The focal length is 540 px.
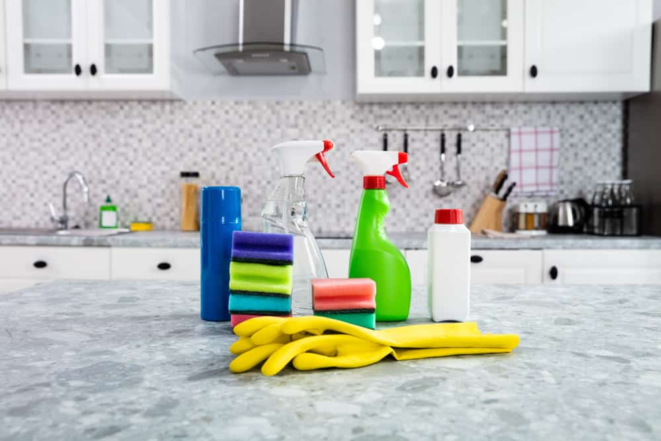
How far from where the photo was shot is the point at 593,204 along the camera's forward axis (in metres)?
2.86

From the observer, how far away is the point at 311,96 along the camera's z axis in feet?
10.3

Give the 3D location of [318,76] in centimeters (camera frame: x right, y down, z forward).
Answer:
(-7, -83, 312)

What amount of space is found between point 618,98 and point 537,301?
93.9 inches

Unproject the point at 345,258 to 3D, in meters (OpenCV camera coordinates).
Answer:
(0.07, 0.17, 2.49)

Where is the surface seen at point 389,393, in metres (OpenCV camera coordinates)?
(0.06, 0.18, 0.57)

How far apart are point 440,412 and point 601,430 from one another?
0.47 ft

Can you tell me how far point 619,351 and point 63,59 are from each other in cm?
292

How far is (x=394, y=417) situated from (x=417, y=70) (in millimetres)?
2487

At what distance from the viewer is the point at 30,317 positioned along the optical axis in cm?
93

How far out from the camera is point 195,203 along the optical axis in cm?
304

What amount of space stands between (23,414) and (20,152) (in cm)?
312

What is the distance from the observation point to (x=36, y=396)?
56 cm

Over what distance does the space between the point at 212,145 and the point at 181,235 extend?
694 millimetres

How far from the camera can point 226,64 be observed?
285 cm

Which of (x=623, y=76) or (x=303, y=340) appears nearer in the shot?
(x=303, y=340)

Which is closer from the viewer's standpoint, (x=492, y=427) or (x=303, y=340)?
(x=492, y=427)

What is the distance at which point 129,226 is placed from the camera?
3141 millimetres

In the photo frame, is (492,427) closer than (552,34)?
Yes

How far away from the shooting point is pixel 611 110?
3092mm

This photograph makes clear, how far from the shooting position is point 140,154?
10.3 ft

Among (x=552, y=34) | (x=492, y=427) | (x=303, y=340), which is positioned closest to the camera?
(x=492, y=427)

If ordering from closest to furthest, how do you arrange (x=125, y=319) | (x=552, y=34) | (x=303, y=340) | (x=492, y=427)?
(x=492, y=427), (x=303, y=340), (x=125, y=319), (x=552, y=34)
